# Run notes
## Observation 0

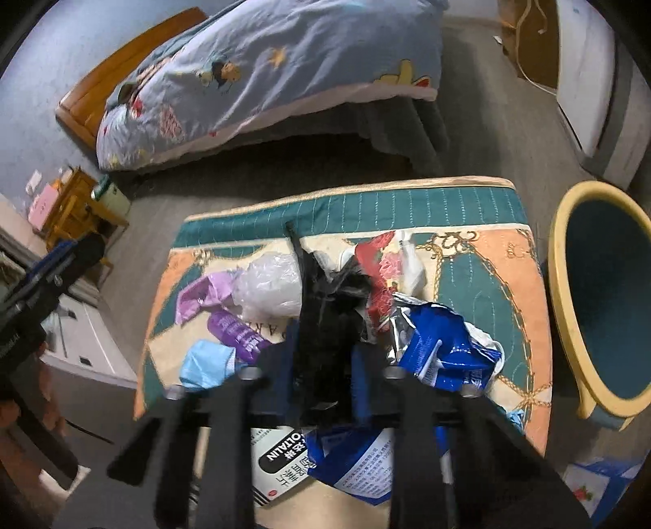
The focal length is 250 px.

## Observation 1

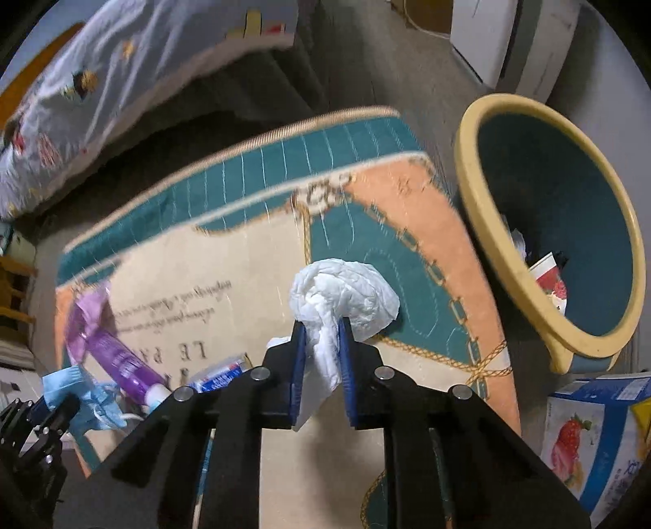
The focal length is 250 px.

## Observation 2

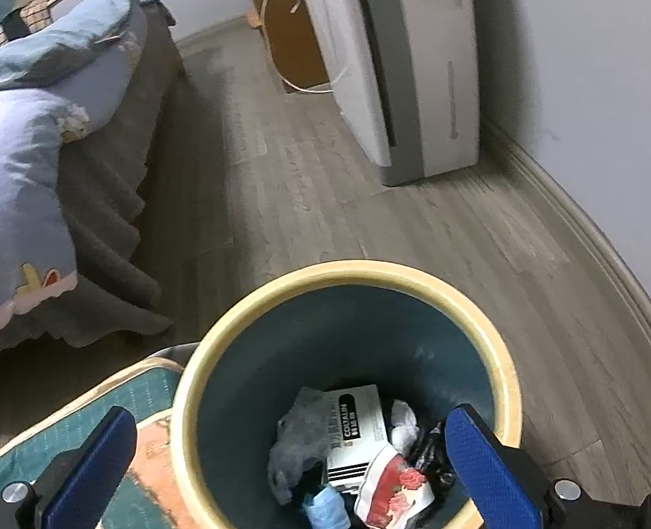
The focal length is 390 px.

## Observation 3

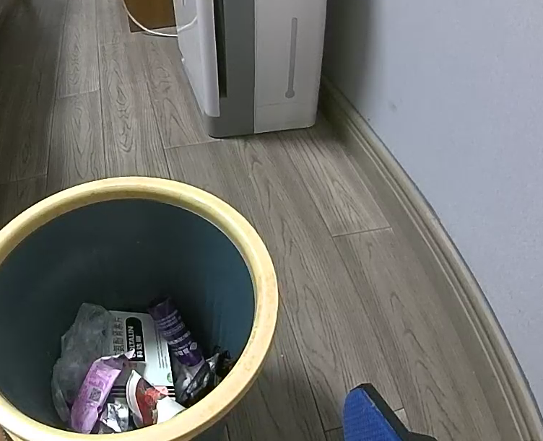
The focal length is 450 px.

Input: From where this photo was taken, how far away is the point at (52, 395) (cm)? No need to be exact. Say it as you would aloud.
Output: Forty centimetres.
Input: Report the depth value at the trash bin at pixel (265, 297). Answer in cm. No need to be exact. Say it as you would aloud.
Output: Thirty-three centimetres.
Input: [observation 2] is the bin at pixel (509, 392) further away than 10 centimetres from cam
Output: Yes.
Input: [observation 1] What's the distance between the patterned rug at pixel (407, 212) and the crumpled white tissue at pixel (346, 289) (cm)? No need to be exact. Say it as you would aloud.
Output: Eight centimetres.
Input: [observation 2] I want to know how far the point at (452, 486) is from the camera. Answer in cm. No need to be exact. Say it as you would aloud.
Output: Thirty-two centimetres.
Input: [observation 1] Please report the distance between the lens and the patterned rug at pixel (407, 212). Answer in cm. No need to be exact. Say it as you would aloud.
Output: Sixteen centimetres.
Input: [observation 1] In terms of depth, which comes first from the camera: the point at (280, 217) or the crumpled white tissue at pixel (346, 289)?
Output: The crumpled white tissue at pixel (346, 289).
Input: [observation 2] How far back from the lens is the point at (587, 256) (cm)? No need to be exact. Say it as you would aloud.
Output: Fifty-six centimetres.
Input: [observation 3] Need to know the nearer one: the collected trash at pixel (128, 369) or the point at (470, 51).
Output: The collected trash at pixel (128, 369).
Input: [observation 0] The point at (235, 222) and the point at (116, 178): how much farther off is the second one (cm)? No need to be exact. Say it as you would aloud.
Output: Eighty-nine centimetres.
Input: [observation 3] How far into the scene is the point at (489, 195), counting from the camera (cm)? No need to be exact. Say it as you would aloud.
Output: Fifty-five centimetres.
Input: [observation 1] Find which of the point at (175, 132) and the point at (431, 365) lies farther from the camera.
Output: The point at (175, 132).
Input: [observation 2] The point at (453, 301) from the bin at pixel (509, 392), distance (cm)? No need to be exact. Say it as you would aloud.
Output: Eight centimetres.
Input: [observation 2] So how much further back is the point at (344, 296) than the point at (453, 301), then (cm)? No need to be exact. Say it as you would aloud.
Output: Five centimetres.
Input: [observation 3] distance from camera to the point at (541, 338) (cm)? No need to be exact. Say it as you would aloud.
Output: Forty-seven centimetres.
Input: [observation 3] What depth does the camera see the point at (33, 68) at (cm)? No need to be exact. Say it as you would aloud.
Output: One hundred thirteen centimetres.
